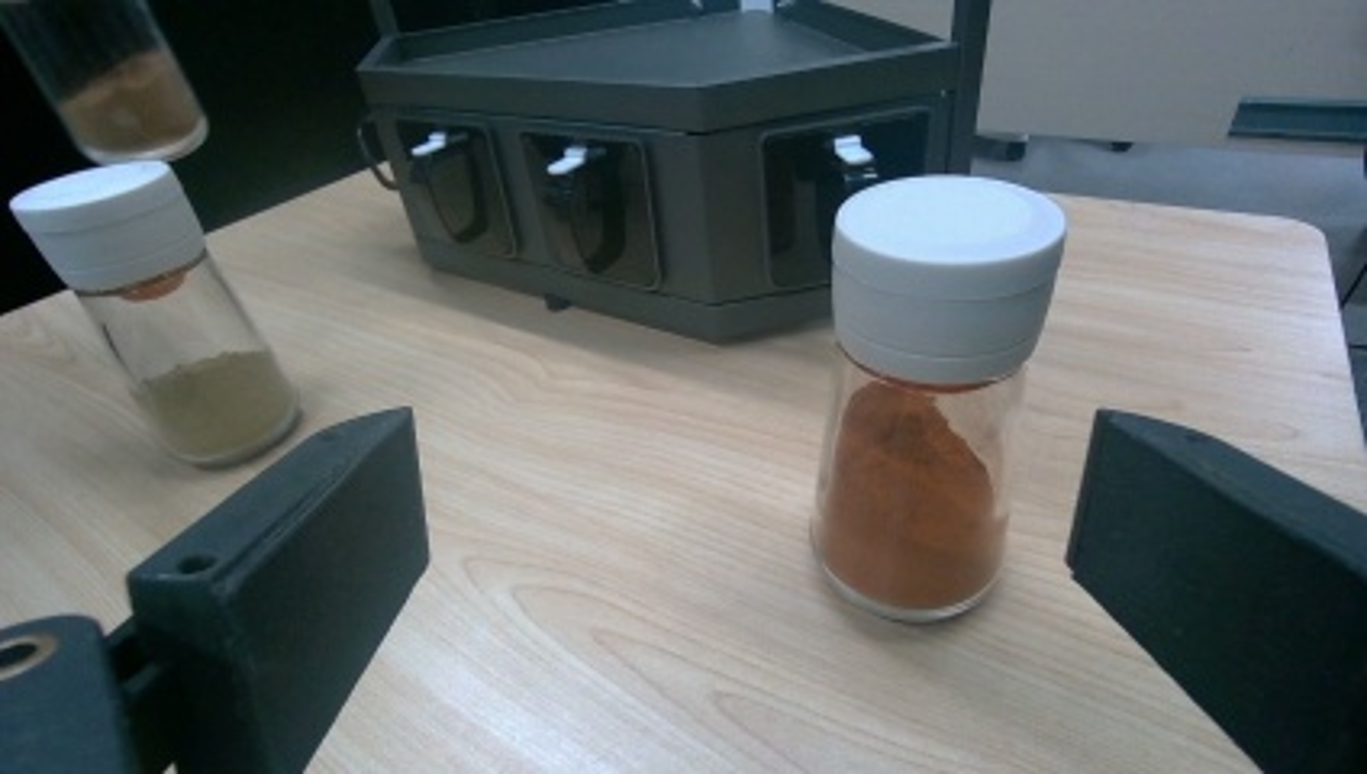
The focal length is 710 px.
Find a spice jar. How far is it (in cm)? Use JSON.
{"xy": [946, 246], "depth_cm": 16.2}
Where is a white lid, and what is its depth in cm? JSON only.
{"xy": [108, 217], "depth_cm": 26.4}
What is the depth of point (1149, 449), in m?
0.081
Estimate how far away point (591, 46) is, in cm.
49.3
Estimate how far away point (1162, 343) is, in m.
0.337
